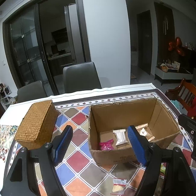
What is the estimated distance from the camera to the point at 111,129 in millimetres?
349

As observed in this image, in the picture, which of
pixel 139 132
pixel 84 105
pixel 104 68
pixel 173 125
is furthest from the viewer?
pixel 104 68

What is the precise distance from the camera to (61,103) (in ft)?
1.882

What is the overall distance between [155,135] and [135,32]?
367.4cm

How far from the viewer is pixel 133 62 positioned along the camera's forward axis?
3227mm

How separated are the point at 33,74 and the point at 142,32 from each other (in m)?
3.374

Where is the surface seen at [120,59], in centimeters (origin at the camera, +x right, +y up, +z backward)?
(33.4, 57.8, -127.2)

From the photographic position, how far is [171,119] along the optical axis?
0.196m

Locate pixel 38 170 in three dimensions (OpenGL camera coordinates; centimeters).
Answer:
(-23.9, -28.4, -22.4)

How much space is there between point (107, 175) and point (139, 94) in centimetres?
49.0

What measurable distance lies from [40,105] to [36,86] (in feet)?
1.452

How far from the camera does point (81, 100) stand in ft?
1.904

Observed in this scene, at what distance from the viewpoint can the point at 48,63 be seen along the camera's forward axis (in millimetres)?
1346

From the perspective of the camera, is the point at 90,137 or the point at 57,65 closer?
the point at 90,137

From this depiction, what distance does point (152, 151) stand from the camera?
62 mm

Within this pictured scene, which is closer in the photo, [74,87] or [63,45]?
[74,87]

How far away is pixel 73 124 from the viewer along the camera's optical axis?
0.419 meters
